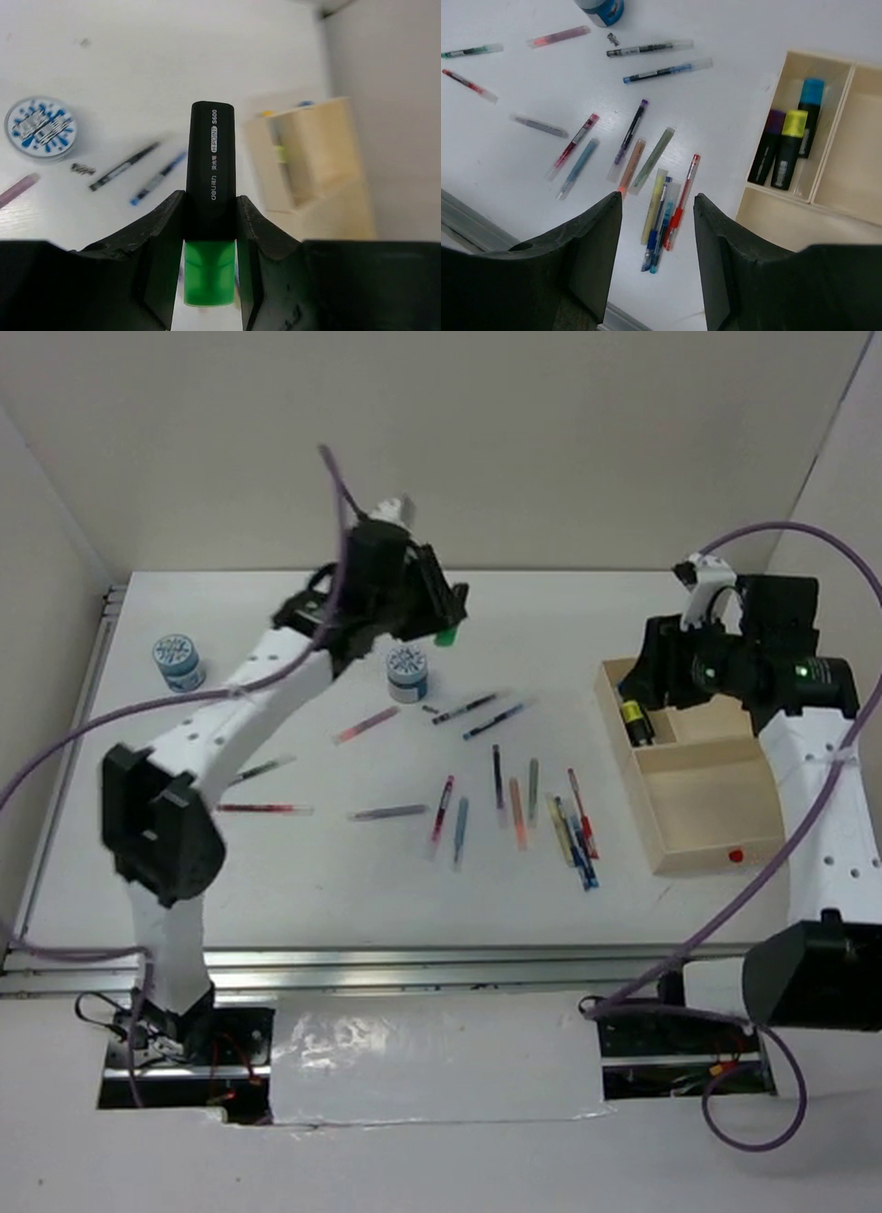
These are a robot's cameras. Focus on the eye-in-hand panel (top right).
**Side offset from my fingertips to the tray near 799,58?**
6.4 inches to the right.

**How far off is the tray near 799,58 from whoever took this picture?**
12.7 inches.

